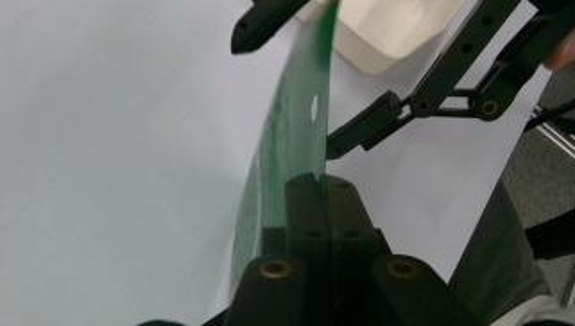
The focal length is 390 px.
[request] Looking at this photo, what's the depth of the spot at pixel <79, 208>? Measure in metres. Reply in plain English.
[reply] Relative to the camera, the spot at pixel <79, 208> sits at a depth of 0.290 m.
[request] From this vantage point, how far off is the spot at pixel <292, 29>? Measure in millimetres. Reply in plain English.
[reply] The depth of the spot at pixel <292, 29> is 384 mm.
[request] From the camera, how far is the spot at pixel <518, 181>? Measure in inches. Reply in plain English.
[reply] The spot at pixel <518, 181> lies at roughly 45.0 in from the camera.
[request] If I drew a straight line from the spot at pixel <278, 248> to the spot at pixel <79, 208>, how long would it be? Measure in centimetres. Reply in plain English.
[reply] The direct distance between the spot at pixel <278, 248> and the spot at pixel <79, 208> works out to 25.4 cm.
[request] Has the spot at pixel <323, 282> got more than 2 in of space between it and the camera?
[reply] Yes
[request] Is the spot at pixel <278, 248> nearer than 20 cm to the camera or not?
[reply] Yes
